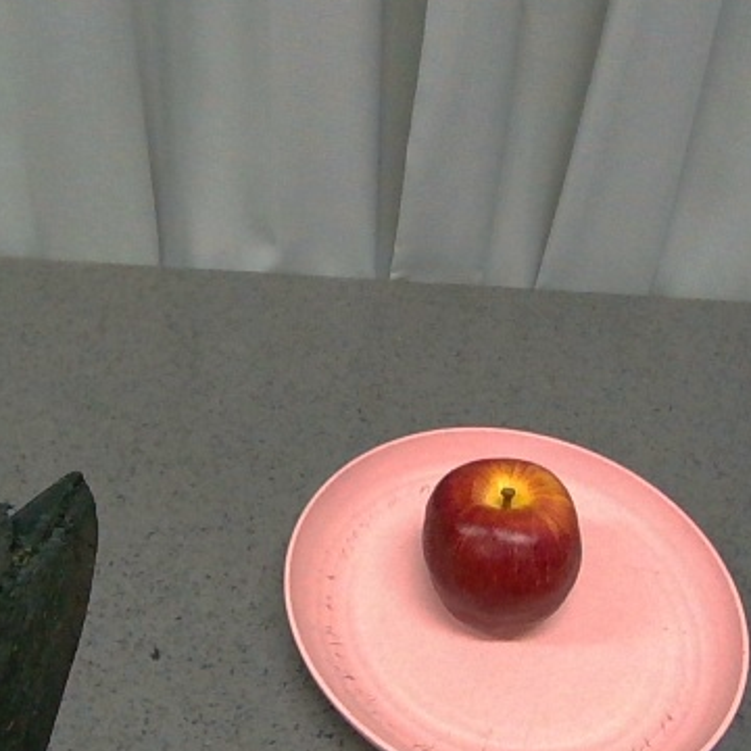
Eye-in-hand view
(1) Give me the signed offset of the apple from the camera along each of the axes x forward, y left, z up, in centimeters.
Solution: (38.6, -6.6, -7.7)
